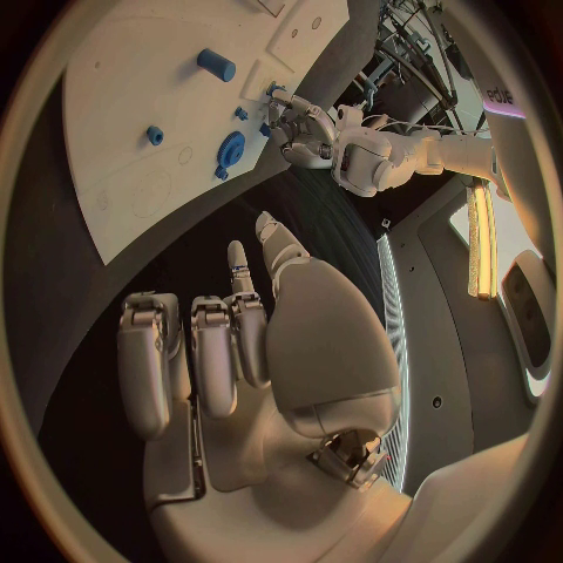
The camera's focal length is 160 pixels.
Judging from the image, how far is point (155, 143) from point (416, 283)? I need it in cm. No need to be exact. Digits only. 233
camera to point (189, 203) distance pls
I need it in cm. No need to be exact. Digits only. 28
For this image, is the camera closer to point (223, 113) or not, when compared with point (155, 143)? Return a boolean. False
From point (189, 203), how far is point (235, 173)? I need it in cm. No need to be exact. Digits only. 13
